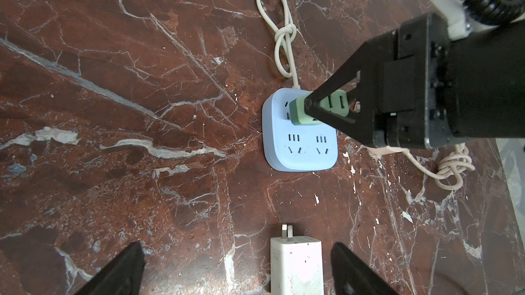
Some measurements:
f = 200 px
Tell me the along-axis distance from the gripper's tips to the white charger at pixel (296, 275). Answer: 0.067 m.
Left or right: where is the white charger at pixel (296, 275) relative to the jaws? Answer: Right.
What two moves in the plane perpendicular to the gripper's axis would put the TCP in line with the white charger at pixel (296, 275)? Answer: Right: 0.062 m, then down: 0.124 m.
